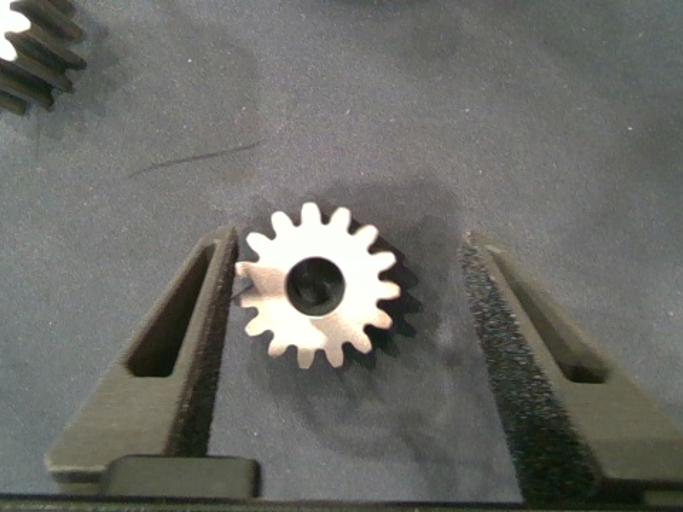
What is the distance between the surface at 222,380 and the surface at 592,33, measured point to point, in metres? Straight line: 0.154 m.
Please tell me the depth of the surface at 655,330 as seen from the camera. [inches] 5.9 in or so.
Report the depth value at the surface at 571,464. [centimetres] The surface at 571,464 sits about 7.4 cm away.
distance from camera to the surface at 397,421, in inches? Looks like 5.8 in.
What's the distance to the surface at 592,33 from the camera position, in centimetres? Approximately 14.3 cm.
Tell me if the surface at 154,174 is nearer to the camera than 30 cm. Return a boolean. True
